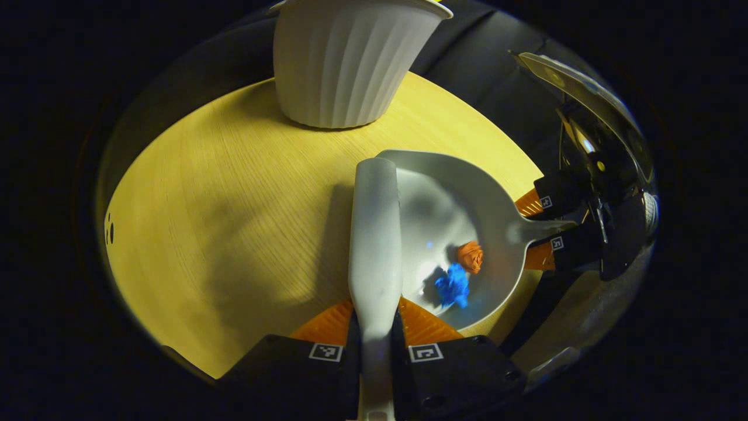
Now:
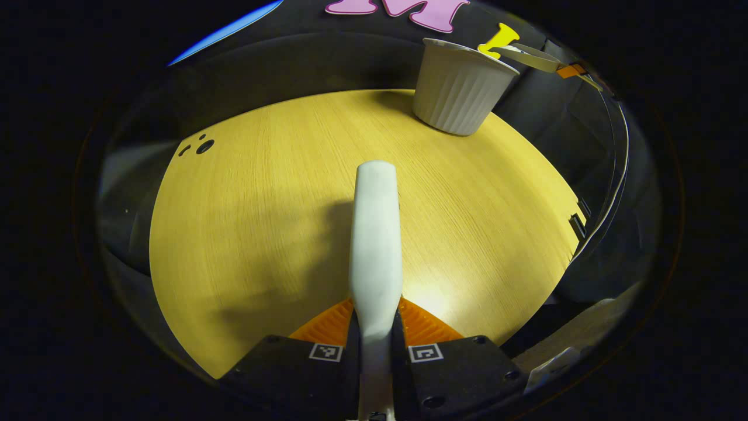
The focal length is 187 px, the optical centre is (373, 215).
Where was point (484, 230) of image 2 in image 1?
hidden
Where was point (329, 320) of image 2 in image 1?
on the gripper
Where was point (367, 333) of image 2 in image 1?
on the gripper
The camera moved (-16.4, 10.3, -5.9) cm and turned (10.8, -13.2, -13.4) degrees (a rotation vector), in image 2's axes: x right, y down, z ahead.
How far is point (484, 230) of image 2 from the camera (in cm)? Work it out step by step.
Match in image 1: hidden, so can't triangulate
Depth by eye ≈ 25.2 cm
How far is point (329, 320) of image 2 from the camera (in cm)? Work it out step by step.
Match in image 1: it moves with the camera, so can't triangulate
Depth by eye ≈ 10.5 cm
